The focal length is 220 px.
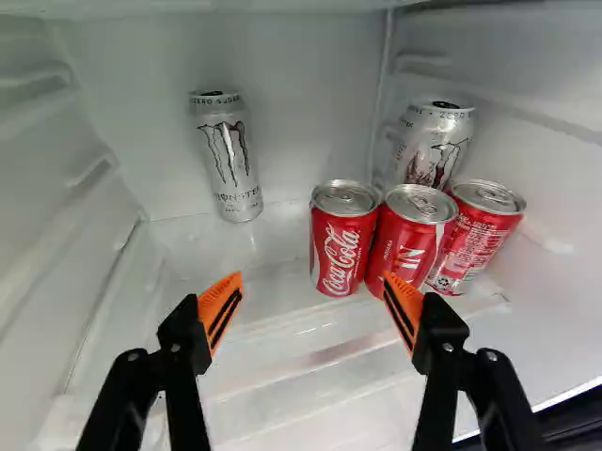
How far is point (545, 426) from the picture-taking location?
0.701 feet

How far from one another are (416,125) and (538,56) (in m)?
0.093

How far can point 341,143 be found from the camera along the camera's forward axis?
0.353 meters

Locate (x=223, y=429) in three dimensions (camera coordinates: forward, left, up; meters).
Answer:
(0.276, 0.109, -0.243)

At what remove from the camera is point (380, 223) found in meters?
0.185

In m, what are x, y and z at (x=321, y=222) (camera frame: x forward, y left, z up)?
(0.177, -0.008, 0.011)

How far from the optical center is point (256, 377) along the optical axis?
0.562 feet

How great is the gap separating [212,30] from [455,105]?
26.3 cm

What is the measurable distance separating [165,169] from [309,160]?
20.8 cm

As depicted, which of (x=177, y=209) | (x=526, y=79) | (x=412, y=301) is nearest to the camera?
(x=412, y=301)

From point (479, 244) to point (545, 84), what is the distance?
127 millimetres

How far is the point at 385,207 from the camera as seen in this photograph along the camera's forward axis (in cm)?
17.8

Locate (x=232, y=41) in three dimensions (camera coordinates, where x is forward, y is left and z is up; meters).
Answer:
(0.250, 0.088, 0.220)

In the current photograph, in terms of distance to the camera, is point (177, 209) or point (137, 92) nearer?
point (137, 92)

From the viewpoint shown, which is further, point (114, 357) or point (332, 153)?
point (332, 153)

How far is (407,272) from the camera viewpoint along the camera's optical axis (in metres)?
0.188

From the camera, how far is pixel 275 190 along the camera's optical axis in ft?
1.200

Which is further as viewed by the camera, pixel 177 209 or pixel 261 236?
pixel 261 236

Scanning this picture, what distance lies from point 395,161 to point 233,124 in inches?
6.94

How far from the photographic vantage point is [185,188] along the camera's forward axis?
329mm

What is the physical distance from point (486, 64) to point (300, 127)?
0.214 m

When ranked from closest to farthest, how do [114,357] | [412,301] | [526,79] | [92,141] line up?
[412,301], [526,79], [114,357], [92,141]

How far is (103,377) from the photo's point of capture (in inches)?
7.69
